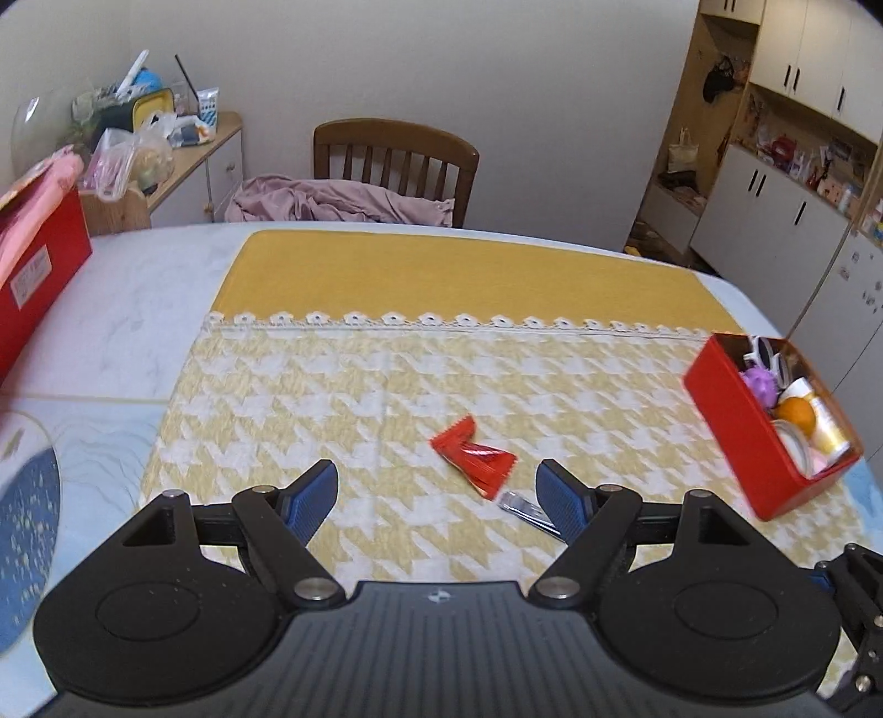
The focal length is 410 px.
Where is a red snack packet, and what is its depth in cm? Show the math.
Position in the image: (485, 467)
Endpoints: (449, 428), (504, 481)
Size in pixels = √((504 − 449)² + (481 − 428)²) = 76 px
True size ≈ 5.3 cm
Depth = focal length × true size ÷ size in pixels = 410 × 5.3 ÷ 76 = 28.6 cm
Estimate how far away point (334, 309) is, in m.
0.384
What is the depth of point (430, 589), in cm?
6.0
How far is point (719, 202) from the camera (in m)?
2.005
